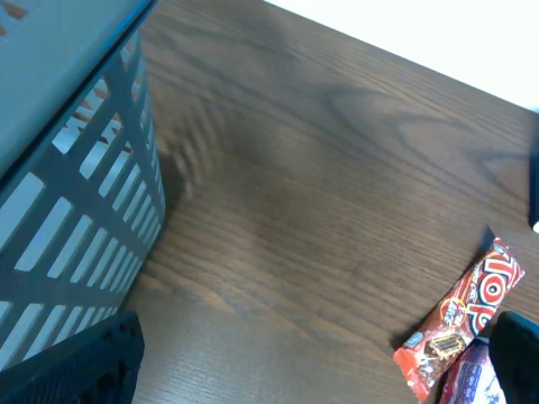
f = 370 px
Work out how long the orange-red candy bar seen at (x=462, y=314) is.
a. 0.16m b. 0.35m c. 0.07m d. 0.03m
a.
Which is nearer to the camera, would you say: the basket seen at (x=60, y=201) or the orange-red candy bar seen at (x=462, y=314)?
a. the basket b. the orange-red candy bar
a.
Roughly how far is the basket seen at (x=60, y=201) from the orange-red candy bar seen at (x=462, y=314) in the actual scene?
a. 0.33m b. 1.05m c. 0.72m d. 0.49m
a.
